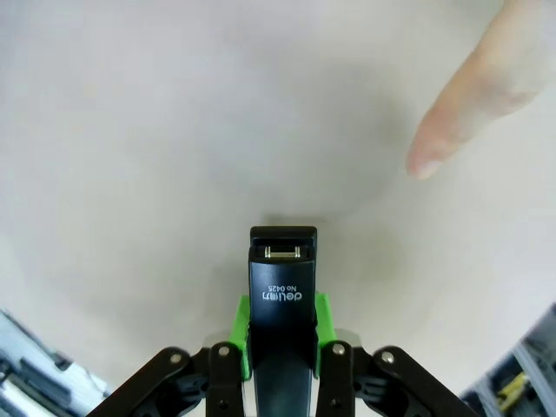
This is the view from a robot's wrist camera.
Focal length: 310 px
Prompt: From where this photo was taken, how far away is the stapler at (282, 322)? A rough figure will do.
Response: 12 cm.

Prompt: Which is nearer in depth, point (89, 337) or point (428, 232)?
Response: Point (428, 232).

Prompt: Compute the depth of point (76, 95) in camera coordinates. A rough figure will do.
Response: 15 cm.

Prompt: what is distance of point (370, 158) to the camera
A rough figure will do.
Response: 16 cm.

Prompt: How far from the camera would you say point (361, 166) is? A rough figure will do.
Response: 16 cm.

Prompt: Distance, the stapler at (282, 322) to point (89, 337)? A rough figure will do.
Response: 22 cm.

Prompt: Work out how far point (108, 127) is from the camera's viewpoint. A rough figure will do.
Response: 16 cm.

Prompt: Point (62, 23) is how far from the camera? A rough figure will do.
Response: 13 cm.

